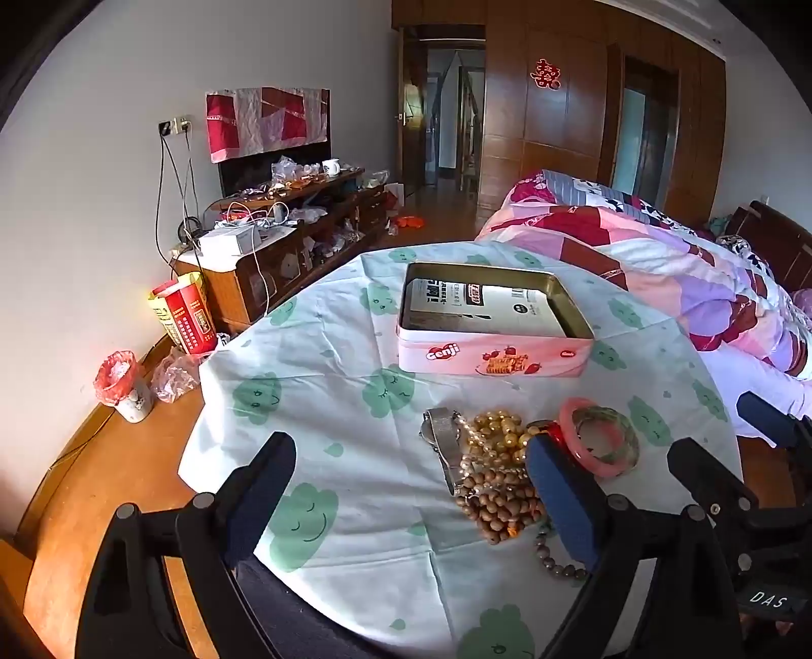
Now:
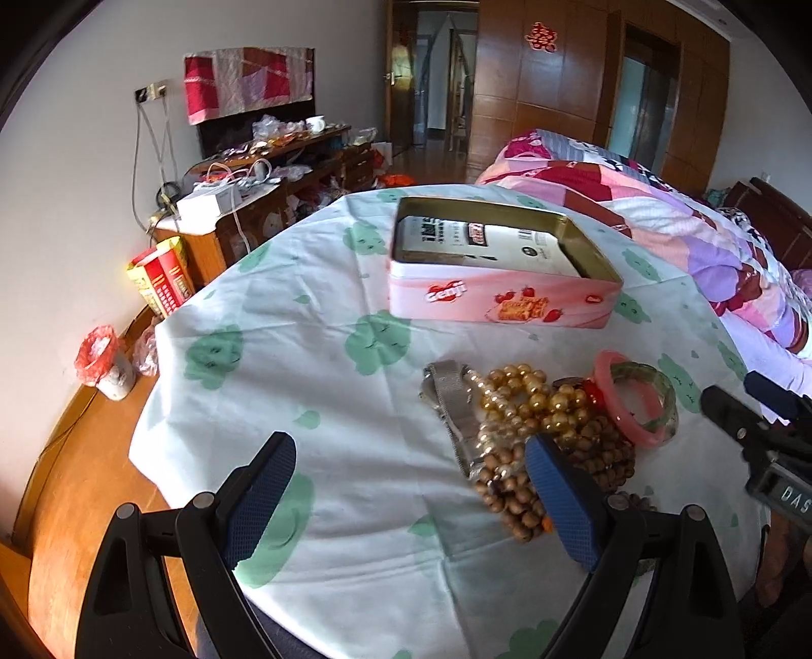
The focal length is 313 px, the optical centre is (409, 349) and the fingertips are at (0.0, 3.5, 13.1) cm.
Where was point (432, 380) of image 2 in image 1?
[429, 423]
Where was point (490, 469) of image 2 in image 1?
[468, 488]
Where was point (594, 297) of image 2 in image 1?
[567, 352]
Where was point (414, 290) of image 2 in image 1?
[418, 350]
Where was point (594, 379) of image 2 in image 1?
[559, 423]
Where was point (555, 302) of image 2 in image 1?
[534, 358]
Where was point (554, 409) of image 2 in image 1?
[522, 446]
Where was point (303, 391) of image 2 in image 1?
[329, 428]
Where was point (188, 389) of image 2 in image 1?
[237, 423]
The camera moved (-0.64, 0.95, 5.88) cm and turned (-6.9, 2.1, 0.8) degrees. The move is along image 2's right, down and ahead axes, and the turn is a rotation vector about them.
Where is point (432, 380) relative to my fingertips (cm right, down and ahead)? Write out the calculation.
In image 1: (429, 423)
Lens distortion: small
With the camera's turn undone = (429, 423) rotated by (6.9, -2.1, -0.8) degrees = (418, 384)
Disparity in x = 418 − 432 = -14 px
Pixels from centre = 418 − 409 = 9 px
Depth = (focal length × move right − pixels from centre × move ahead) / disparity = (313 × (-0.64) − 9 × 5.88) / (-14) = (-200.32 − 52.92) / (-14) = -253.24 / (-14) = 18.1 cm
Right of the camera = (x − centre x) × depth / focal length = (432 − 409) × 18.1 / 313 = 1.3 cm
Down from the camera = (y − centre y) × depth / focal length = (380 − 349) × 18.1 / 313 = 1.8 cm
Offset = (right, down, depth) − fingertips = (1.3, 1.8, 18.1) − (0.0, 3.5, 13.1) = (1.3, -1.7, 5.0) cm
If I closed now, would that point be between the fingertips? no
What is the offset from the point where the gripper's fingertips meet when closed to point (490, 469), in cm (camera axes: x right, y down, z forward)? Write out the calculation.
In image 1: (468, 488)
Lens distortion: small
With the camera's turn undone = (468, 488) rotated by (6.9, -2.1, -0.8) degrees = (455, 444)
Disparity in x = 455 − 490 = -35 px
Pixels from centre = 455 − 409 = 46 px
Depth = (focal length × move right − pixels from centre × move ahead) / disparity = (313 × (-0.64) − 46 × 5.88) / (-35) = (-200.32 − 270.48) / (-35) = -470.8 / (-35) = 13.5 cm
Right of the camera ≈ 3.7 cm
Down from the camera ≈ 5.6 cm
Offset = (right, down, depth) − fingertips = (3.7, 5.6, 13.5) − (0.0, 3.5, 13.1) = (3.7, 2.1, 0.4) cm
If I closed now, would that point be between the fingertips? no
